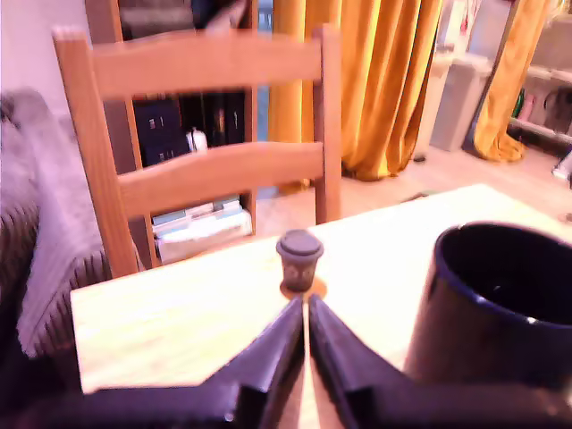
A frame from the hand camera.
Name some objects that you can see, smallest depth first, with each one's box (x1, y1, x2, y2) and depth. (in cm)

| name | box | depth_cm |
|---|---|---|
| black pot | [405, 223, 572, 391] | 24.4 |
| small brown coffee cup | [276, 230, 324, 292] | 29.0 |
| wooden chair | [54, 27, 341, 277] | 43.2 |
| gray blanket | [2, 90, 111, 357] | 45.6 |
| stack of papers | [153, 200, 252, 264] | 138.0 |
| yellow curtain | [269, 0, 442, 180] | 177.5 |
| yellow curtain | [474, 0, 551, 161] | 245.2 |

